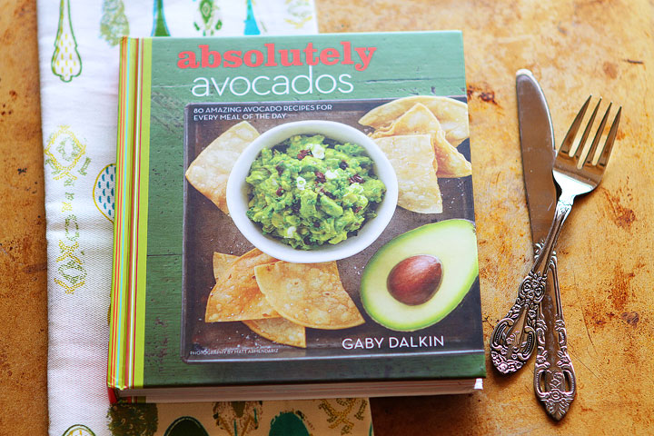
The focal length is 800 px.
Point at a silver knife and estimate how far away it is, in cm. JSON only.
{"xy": [543, 212], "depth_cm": 49.1}
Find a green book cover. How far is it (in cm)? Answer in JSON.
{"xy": [293, 213], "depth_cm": 45.8}
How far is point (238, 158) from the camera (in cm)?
46.6
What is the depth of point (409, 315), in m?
0.457
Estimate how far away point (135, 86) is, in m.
0.480
